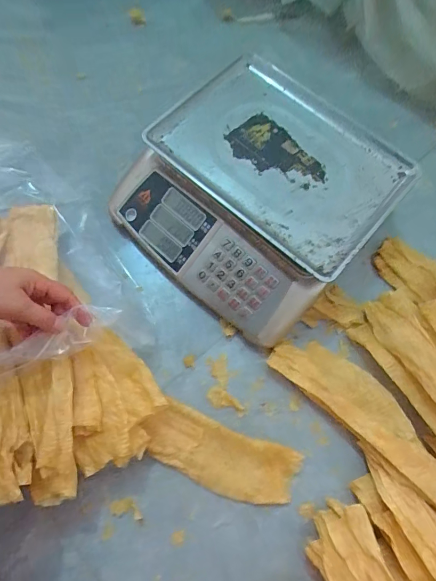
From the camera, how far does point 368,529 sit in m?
0.429

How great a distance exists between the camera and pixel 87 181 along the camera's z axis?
2.261 feet

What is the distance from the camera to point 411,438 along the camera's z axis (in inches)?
19.77

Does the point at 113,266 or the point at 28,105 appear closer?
the point at 113,266

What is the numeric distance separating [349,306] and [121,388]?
0.353 metres

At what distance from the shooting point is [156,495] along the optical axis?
502mm

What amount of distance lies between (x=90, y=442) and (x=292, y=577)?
302 millimetres

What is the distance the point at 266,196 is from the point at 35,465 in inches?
16.95

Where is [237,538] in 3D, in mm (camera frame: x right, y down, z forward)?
(25, 319, 497)

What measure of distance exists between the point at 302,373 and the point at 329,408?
0.057 metres

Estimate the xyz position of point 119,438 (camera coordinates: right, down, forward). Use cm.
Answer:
(-11.3, 17.0, 44.3)

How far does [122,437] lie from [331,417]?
277 mm

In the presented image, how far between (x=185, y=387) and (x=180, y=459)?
0.310 ft

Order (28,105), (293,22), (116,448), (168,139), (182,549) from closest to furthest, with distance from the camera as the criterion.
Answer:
1. (116,448)
2. (182,549)
3. (168,139)
4. (28,105)
5. (293,22)

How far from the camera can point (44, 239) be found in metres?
0.539

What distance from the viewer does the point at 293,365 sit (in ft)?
1.786

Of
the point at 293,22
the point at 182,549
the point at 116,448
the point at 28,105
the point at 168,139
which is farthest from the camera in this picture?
the point at 293,22

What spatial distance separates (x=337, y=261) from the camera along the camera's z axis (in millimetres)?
508

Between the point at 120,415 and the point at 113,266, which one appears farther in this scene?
the point at 113,266

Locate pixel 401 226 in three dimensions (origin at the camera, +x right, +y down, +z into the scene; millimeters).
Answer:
(320, -111, 676)

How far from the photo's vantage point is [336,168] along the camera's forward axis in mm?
568

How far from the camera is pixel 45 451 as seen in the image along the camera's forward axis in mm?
409
